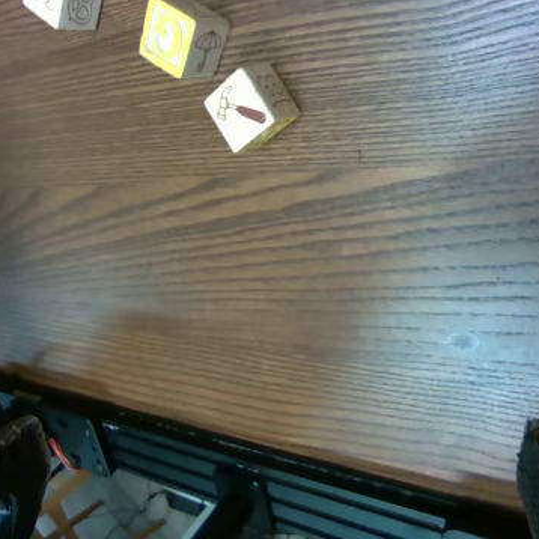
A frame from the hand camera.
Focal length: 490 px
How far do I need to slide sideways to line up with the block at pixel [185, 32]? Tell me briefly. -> 4.7 cm left, roughly.
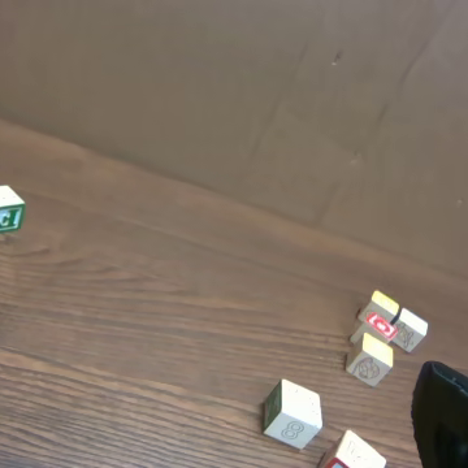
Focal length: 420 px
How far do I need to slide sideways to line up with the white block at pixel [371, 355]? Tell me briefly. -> 16.7 cm right, roughly.
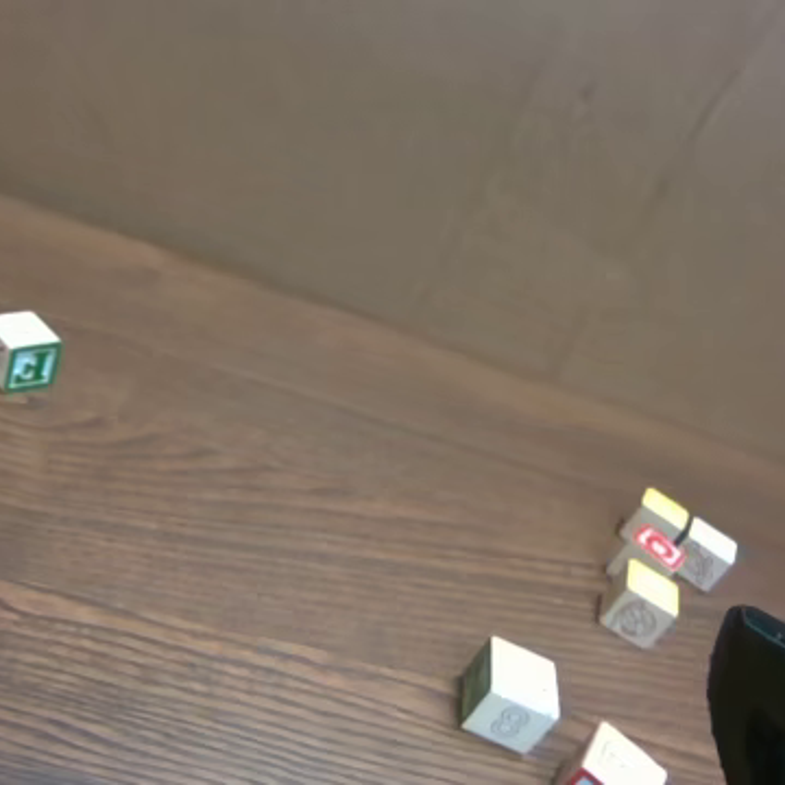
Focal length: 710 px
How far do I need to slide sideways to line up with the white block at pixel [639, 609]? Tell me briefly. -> 16.9 cm right, roughly.
